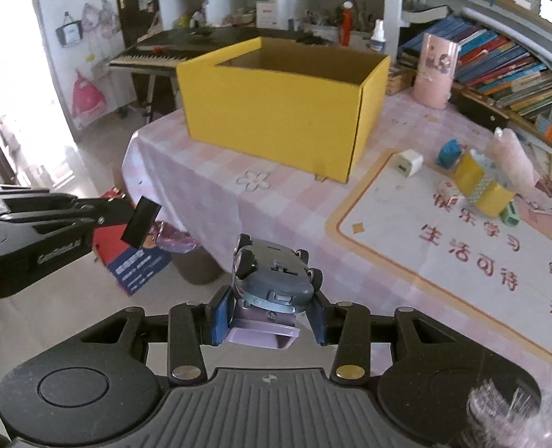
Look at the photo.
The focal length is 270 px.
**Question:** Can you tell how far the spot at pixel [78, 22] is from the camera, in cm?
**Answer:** 136.0 cm

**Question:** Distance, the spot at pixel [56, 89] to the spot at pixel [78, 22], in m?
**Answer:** 0.610 m

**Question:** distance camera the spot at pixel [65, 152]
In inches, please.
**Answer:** 74.2 in

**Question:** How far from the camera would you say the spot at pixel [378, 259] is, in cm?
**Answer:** 24.1 cm

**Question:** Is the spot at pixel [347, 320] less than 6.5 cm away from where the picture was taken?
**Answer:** no

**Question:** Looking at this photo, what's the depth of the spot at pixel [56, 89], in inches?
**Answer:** 62.4 in

